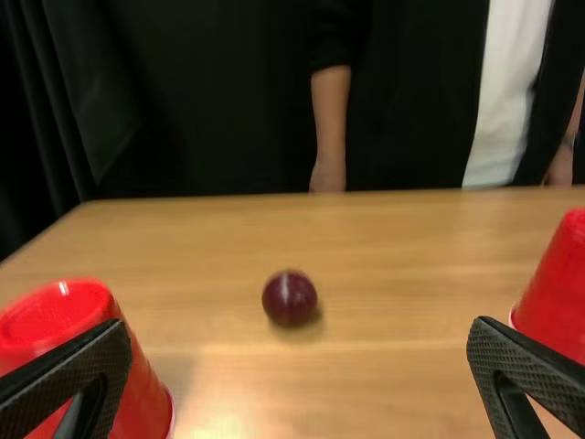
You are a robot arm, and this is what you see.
how far is the surface at x=451, y=48 from the ball at x=290, y=296 in real life
(Unit: cm) 49.8 cm
What's the depth to the ball at x=290, y=296, in cm? 32.3 cm
what is distance between the surface at x=133, y=303 and the surface at x=477, y=323
(Unit: cm) 37.8 cm
Based on this photo, what's the distance between the surface at x=363, y=151 and the surface at x=234, y=40, in cm? 29.7 cm
Looking at this photo, what's the depth of the surface at x=234, y=40, in cm? 60.9 cm
Check if the surface at x=222, y=230 is closer to camera than the surface at x=363, y=151. Write 1 for yes and 0 for no. 1
What distance separates the surface at x=222, y=230 from the surface at x=246, y=356, in cm? 24.3 cm
